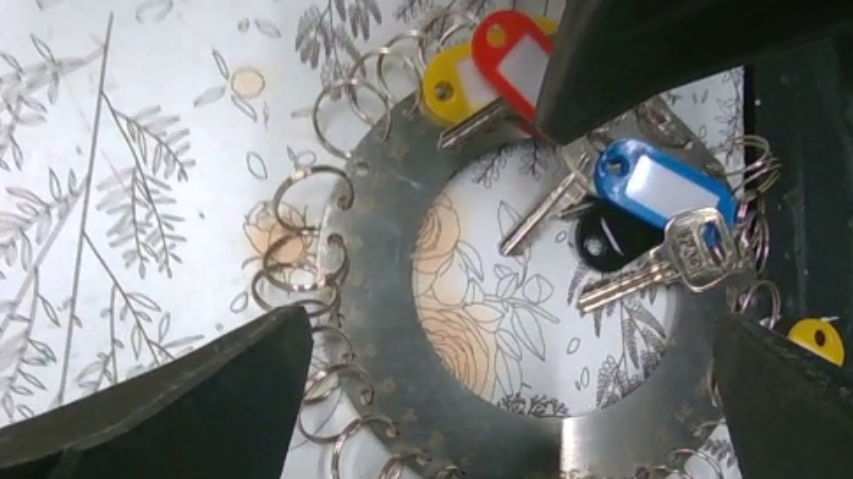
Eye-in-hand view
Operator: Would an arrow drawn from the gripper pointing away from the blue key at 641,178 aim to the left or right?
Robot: left
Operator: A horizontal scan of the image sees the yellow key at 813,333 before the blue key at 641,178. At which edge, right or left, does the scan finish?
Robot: left
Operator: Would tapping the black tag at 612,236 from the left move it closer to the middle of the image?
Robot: no
